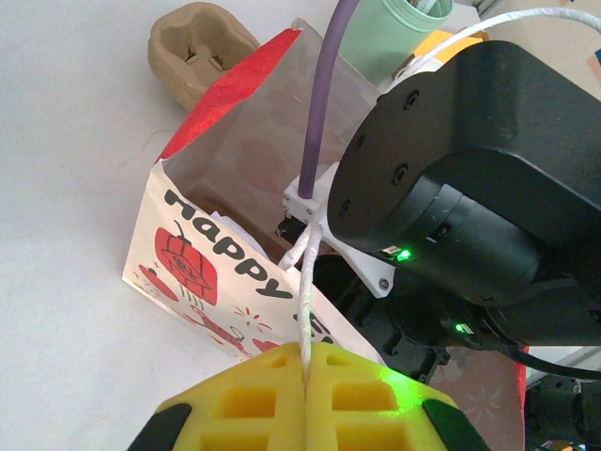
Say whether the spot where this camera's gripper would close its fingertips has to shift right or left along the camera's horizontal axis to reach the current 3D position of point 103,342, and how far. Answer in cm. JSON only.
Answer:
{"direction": "left", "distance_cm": 18.0}

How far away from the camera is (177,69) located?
35.5 cm

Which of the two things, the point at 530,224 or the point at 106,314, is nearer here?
the point at 530,224

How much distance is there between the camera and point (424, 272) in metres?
0.115

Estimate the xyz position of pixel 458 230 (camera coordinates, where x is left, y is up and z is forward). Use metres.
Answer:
(-0.042, -0.002, 0.098)

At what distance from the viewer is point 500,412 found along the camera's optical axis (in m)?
0.201

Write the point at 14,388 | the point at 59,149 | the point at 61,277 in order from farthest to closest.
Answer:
the point at 59,149
the point at 61,277
the point at 14,388

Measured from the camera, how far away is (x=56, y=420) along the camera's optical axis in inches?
11.91

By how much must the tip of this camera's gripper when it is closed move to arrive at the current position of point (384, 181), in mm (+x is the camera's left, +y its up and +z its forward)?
(-22, 47, 11)

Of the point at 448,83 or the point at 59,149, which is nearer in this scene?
the point at 448,83

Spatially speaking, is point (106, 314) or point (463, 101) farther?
point (106, 314)

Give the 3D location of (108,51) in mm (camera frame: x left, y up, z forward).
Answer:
(218, 196, 413)

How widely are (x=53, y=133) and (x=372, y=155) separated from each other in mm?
371

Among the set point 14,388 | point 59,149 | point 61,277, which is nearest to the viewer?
point 14,388

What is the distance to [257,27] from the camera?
51.5 centimetres

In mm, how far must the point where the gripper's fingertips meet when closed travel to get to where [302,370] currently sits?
19

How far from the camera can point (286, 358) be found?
82 millimetres

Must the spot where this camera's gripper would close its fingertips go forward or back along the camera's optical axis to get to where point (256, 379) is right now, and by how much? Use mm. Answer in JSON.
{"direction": "back", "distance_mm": 21}

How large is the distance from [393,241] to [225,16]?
392 millimetres

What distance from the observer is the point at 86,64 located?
398 millimetres

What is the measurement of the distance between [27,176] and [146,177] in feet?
0.341

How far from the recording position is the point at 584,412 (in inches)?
17.53

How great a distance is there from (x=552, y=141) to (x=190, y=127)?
125 mm

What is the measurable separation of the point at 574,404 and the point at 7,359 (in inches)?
24.44

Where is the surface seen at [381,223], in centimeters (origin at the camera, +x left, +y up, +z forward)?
(-2.2, 0.0, 9.9)

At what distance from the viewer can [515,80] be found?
0.287ft

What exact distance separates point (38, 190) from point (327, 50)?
32.9 centimetres
